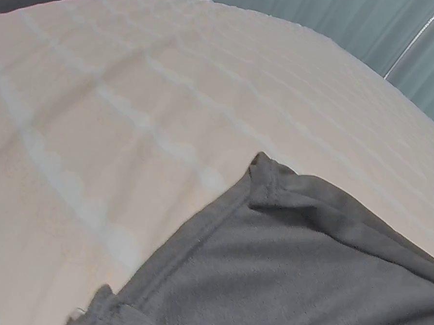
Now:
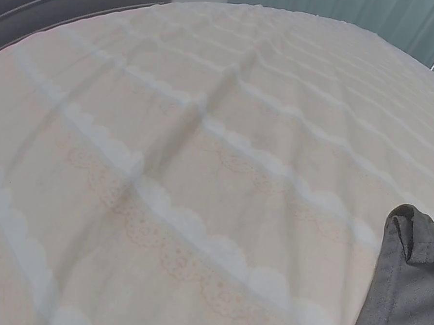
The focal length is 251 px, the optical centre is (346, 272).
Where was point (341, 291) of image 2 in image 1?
[160, 223]
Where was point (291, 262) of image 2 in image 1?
[120, 195]
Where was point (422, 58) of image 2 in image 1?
[377, 67]
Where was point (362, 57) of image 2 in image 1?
[299, 51]
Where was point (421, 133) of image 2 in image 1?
[331, 114]
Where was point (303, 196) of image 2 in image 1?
[159, 146]
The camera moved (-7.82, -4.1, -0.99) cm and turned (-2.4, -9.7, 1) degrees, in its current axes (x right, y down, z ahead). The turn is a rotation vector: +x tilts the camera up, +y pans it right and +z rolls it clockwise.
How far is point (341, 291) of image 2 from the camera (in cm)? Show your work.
Same point in image 1: (160, 223)
Lens distortion: too large to triangulate
Estimated depth: about 14.1 cm
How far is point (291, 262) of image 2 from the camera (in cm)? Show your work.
Same point in image 1: (120, 195)
Lens distortion: too large to triangulate
Estimated depth: about 13.6 cm
